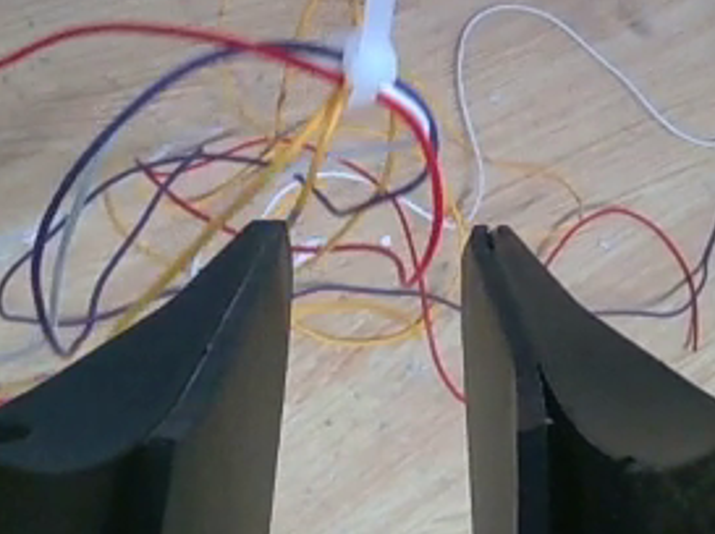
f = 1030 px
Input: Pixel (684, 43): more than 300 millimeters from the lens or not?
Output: Yes
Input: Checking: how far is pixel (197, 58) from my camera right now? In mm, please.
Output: Depth: 427 millimeters.
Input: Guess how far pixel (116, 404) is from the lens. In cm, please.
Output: Roughly 8.3 centimeters from the viewpoint.
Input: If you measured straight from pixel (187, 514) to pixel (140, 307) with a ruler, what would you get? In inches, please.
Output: I'd say 12.9 inches.
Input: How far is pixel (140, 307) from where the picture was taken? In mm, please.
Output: Close to 390 millimeters.
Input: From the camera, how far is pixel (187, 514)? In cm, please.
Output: I'd say 7.1 centimeters.
